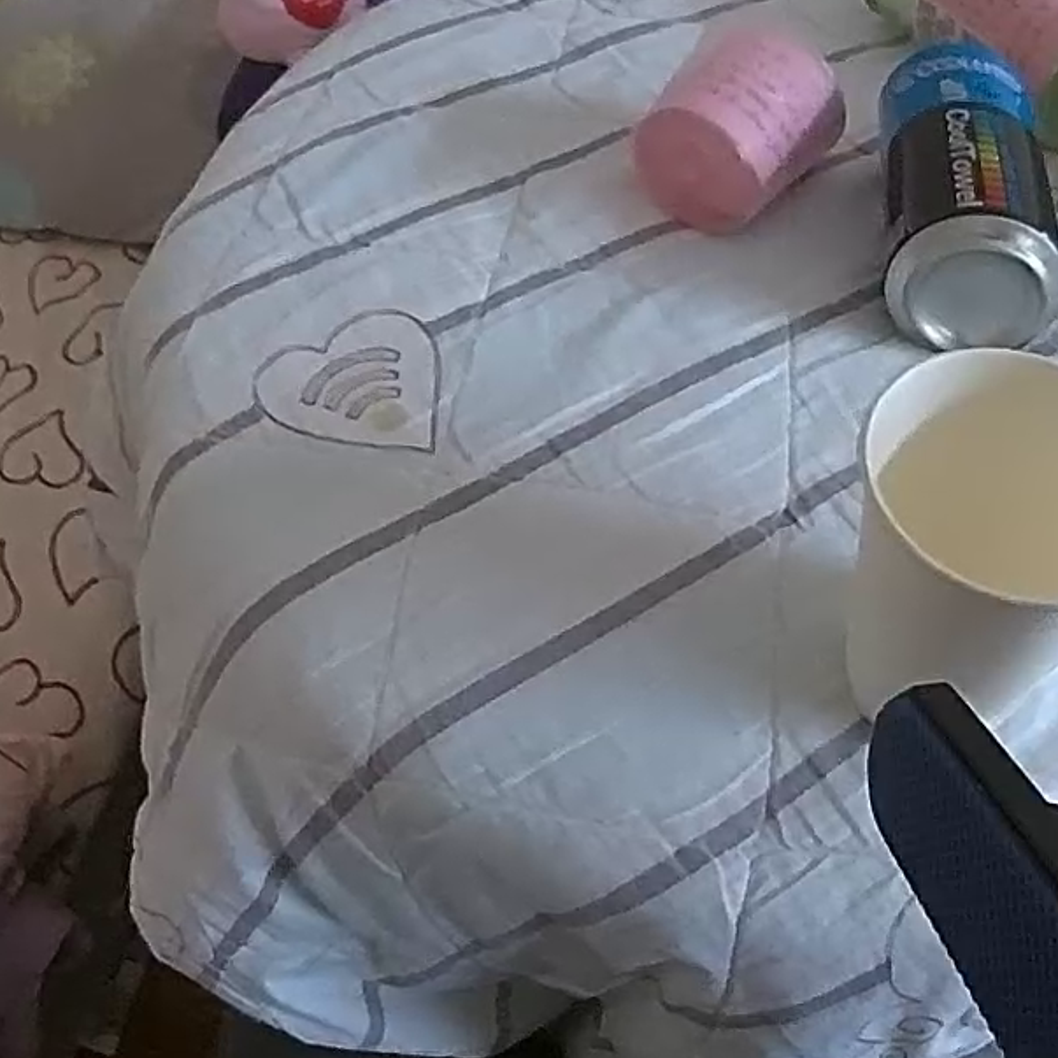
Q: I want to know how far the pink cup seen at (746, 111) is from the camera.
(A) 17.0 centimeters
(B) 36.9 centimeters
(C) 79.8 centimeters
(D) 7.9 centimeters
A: B
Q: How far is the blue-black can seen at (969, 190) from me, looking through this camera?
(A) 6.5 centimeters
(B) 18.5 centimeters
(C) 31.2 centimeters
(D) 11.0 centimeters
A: C
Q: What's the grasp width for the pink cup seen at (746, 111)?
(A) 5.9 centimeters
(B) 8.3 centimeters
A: A
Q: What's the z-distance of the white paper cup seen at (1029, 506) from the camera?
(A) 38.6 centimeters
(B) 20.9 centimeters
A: B
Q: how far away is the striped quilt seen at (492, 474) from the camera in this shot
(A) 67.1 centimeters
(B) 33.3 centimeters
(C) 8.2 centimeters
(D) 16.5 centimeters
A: B
